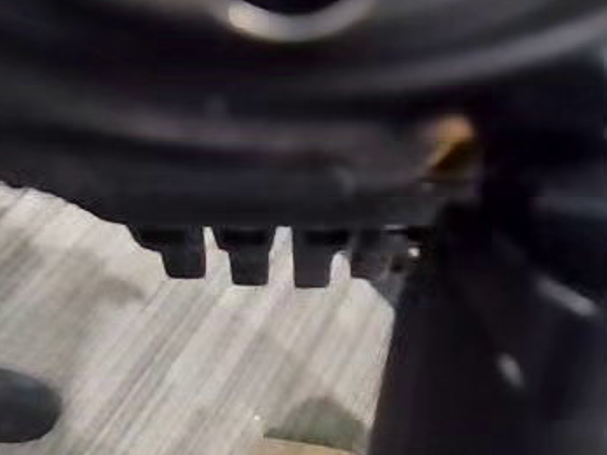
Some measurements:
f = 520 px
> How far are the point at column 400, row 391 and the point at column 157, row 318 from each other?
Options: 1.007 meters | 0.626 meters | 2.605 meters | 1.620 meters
0.626 meters
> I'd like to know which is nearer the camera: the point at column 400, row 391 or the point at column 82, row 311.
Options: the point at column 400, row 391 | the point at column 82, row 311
the point at column 400, row 391
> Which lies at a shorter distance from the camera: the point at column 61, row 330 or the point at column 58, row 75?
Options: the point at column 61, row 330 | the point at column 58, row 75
the point at column 58, row 75
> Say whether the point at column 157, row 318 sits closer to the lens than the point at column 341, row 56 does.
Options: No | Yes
No
